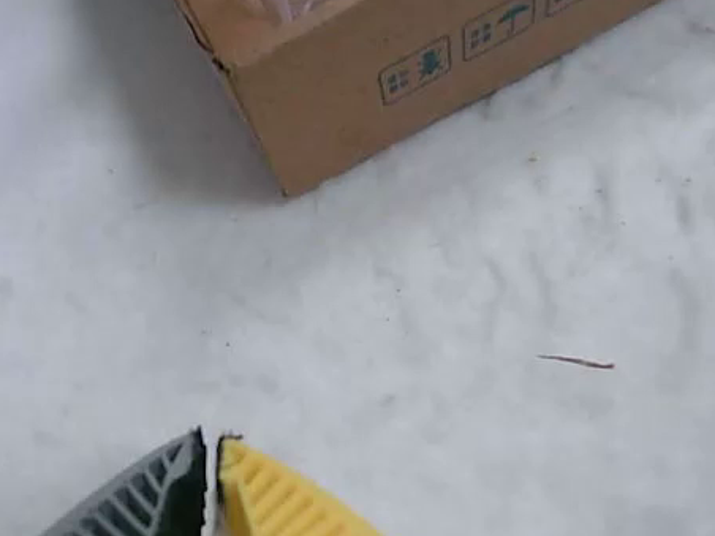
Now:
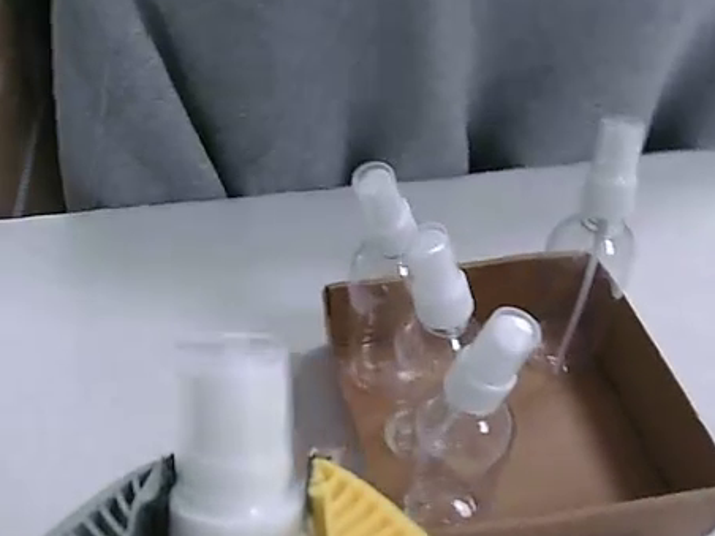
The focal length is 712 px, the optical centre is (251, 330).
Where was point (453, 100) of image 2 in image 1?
out of view
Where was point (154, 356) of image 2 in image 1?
out of view
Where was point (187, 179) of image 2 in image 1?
out of view
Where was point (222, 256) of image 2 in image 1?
out of view
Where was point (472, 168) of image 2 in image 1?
out of view
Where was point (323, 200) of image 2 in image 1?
out of view
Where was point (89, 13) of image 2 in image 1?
out of view
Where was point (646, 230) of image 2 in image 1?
out of view
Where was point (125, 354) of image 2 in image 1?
out of view
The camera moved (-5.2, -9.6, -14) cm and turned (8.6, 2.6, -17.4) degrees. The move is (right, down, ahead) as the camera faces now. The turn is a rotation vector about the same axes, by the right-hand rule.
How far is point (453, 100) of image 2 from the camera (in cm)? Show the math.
In image 1: out of view, so can't triangulate
Depth ≈ 48.3 cm
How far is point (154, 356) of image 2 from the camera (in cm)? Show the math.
In image 1: out of view, so can't triangulate
Depth ≈ 40.8 cm
